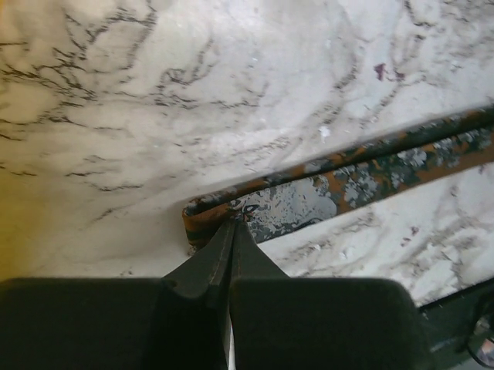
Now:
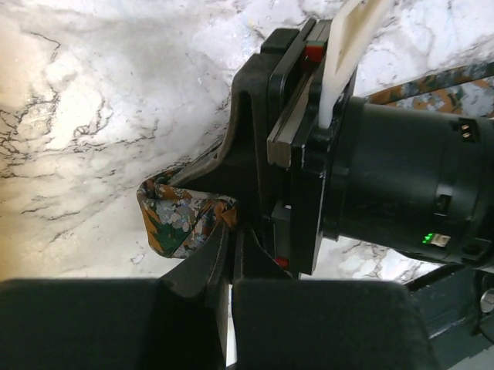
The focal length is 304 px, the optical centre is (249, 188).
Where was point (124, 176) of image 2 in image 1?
[208, 149]
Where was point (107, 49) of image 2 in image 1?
out of view
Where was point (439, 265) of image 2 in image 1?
[457, 289]
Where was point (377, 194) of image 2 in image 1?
moved
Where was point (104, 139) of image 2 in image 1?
[198, 95]
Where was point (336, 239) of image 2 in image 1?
moved
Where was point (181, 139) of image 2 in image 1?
[285, 116]
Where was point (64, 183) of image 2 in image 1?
[132, 145]
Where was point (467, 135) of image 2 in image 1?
moved
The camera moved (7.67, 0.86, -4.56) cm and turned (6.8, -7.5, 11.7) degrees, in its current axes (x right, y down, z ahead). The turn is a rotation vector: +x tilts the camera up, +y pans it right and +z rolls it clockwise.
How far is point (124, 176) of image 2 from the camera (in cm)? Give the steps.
In image 1: (208, 149)
Lens distortion: small
Corrected for the turn = (208, 149) rotated by (-6.8, 7.5, -11.7) degrees = (245, 190)
Shift in x = 245 - 124 = 121 px
Pixels from centre = 245 - 249 = -4 px
Depth = (focal length · move right - pixels from centre · move ahead) / shift = (304 · 7.67 - (-4) · (-4.56)) / 121 = (2331.68 - 18.24) / 121 = 2313.44 / 121 = 19.1 cm
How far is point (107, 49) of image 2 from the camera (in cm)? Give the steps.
In image 1: out of view, so can't triangulate
Depth by eye ≈ 17.3 cm
